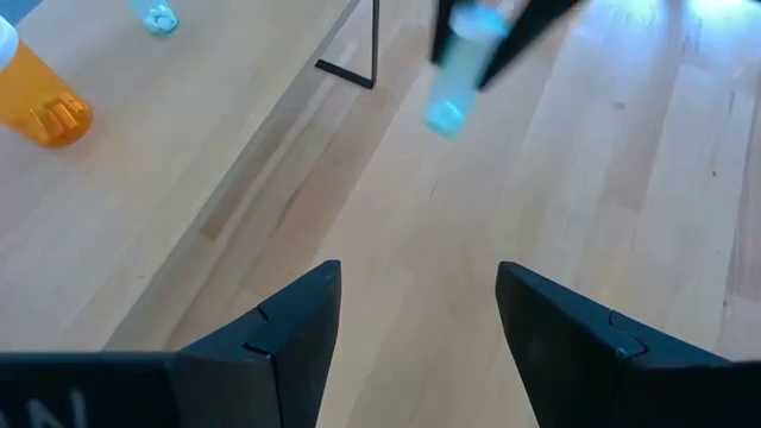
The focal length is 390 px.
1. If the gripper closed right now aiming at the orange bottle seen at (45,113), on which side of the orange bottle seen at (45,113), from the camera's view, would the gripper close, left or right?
Right.
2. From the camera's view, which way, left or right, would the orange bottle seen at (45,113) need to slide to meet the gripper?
Right.
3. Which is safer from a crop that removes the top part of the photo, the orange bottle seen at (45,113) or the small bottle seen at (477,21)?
The orange bottle.
